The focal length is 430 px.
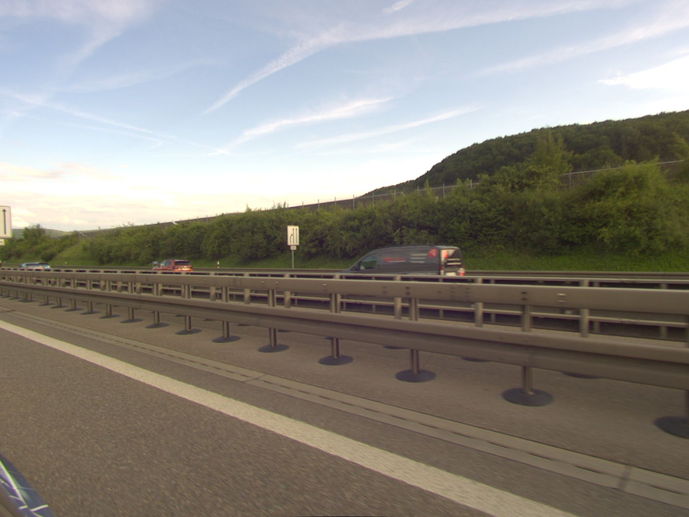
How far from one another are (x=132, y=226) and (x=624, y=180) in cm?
7647

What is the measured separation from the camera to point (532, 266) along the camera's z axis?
10.9m

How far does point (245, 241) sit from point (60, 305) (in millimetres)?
29702

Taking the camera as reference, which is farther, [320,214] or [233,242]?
[233,242]

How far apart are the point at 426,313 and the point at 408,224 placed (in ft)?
88.5

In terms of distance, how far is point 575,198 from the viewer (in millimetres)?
27194

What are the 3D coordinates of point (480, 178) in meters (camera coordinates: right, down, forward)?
(10.50, -5.97, 33.02)

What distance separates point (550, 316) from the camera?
5573 millimetres

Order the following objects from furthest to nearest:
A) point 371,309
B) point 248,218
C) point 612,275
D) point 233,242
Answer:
point 248,218 → point 233,242 → point 371,309 → point 612,275

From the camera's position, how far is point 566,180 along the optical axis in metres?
33.6

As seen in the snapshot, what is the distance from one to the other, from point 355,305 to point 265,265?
1385 inches

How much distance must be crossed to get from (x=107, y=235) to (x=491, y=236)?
241ft

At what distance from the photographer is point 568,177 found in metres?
33.3

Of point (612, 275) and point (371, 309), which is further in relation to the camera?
point (371, 309)

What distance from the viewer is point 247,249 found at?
42.7 m

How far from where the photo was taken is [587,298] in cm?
384

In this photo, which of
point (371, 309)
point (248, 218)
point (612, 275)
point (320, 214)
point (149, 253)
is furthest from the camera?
point (149, 253)

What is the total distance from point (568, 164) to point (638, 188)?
7293 mm

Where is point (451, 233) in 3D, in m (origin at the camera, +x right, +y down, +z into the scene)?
(7.74, -1.73, 30.88)

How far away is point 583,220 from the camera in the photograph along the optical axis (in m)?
26.0

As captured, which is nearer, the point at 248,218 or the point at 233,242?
the point at 233,242

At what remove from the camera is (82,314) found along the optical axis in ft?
40.5

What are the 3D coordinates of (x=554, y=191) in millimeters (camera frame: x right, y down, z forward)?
(14481, -4491, 29514)
